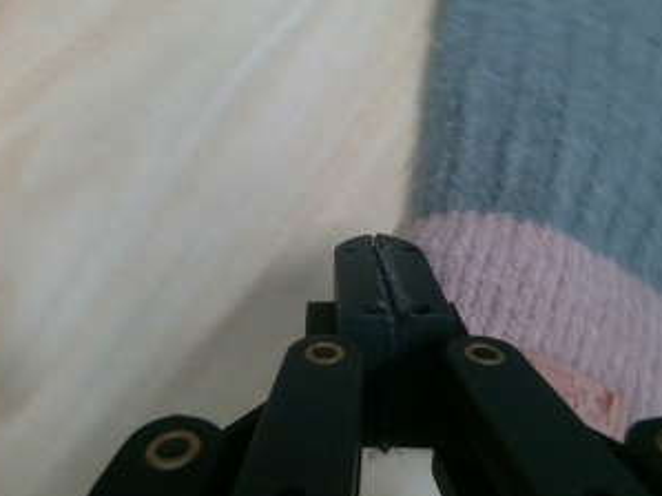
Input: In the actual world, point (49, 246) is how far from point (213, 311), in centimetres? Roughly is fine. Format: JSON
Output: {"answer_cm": 4}
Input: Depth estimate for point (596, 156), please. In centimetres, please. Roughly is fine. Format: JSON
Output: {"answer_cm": 14}
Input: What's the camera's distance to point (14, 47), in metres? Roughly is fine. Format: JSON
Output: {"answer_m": 0.13}
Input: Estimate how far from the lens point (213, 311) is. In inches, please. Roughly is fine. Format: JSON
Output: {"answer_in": 5}
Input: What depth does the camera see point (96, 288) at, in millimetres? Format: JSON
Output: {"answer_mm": 114}
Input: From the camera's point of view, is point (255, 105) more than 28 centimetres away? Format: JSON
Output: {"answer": false}
